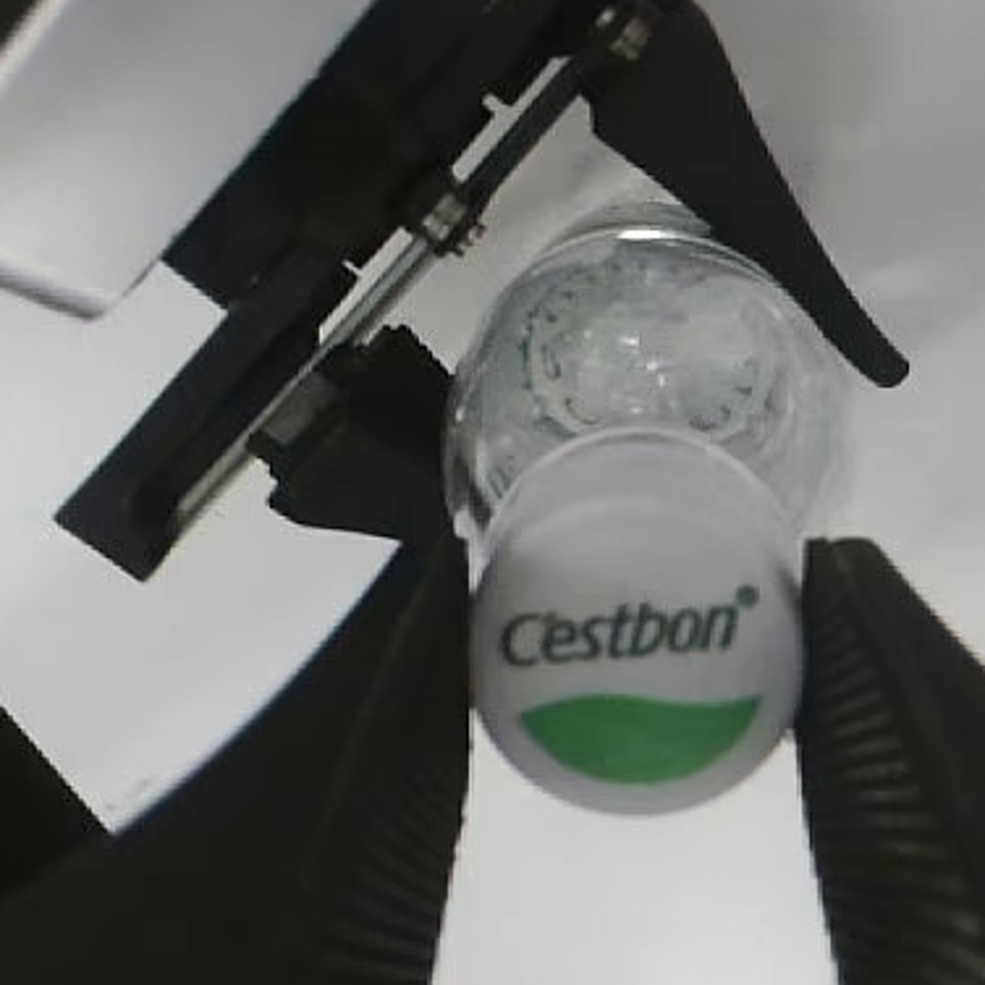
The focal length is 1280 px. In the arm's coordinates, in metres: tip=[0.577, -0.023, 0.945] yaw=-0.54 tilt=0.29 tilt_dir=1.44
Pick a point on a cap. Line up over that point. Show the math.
Cap: at (635, 658)
Where the gripper would land: (640, 635)
Offset right in the image ≈ 0.001 m
Offset up in the image ≈ 0.001 m
Image right, in the arm's axes = (cos(yaw), sin(yaw)) = (cos(-0.54), sin(-0.54)) = (0.858, -0.514)
Image up, in the arm's axes = (-sin(yaw), cos(yaw)) = (0.514, 0.858)
Move = offset right · image right + offset up · image up = 0.001 · (0.858, -0.514) + 0.001 · (0.514, 0.858) = (0.001, 0.000) m
Target = tip + move = (0.577, -0.023) + (0.001, 0.000) = (0.578, -0.023) m
Distance to move = √(0.001² + 0.000²) = 0.001 m
Lined up to begin with (within 0.02 m)? 0.001 < 0.02, so yes
